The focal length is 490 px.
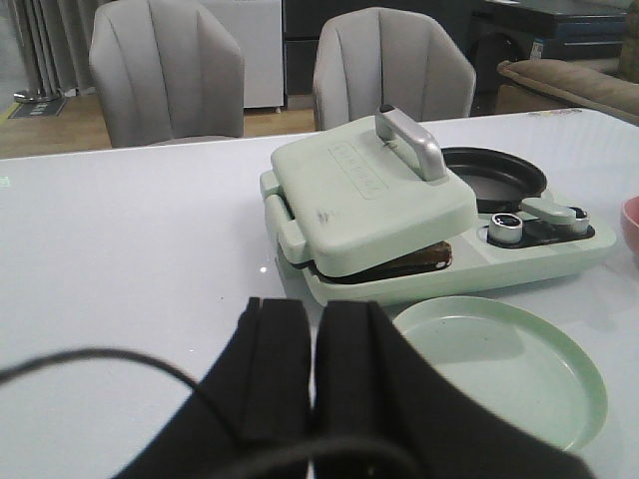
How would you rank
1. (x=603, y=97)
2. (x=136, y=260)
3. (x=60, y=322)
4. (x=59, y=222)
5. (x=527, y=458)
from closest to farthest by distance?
(x=527, y=458), (x=60, y=322), (x=136, y=260), (x=59, y=222), (x=603, y=97)

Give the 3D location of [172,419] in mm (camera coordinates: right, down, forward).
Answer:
(-22, 30, 73)

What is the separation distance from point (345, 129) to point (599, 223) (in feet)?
1.030

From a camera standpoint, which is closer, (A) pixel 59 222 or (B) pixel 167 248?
(B) pixel 167 248

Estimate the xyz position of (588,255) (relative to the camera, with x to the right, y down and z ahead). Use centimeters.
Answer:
(28.0, 4.0, 51.6)

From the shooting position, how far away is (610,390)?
0.424 meters

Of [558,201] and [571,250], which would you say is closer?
[571,250]

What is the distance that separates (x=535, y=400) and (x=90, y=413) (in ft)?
1.191

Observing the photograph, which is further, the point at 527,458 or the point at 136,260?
the point at 136,260

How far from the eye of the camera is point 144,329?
1.588 feet

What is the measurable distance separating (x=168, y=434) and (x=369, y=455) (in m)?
0.029

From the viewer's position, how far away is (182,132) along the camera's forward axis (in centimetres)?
175.9

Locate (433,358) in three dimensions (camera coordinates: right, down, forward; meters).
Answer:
(0.103, 0.128, 0.445)

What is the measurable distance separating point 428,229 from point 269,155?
1.580ft

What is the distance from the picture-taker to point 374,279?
0.463m

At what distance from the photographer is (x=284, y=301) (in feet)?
0.366

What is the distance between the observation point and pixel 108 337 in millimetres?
473

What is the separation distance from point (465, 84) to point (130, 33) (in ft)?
3.440

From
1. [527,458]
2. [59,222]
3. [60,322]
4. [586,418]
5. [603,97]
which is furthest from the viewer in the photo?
[603,97]

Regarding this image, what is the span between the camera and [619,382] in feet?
1.419

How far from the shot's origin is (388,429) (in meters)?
0.076

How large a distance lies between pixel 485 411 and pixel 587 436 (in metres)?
0.371

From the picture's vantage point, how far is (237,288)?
21.28 inches
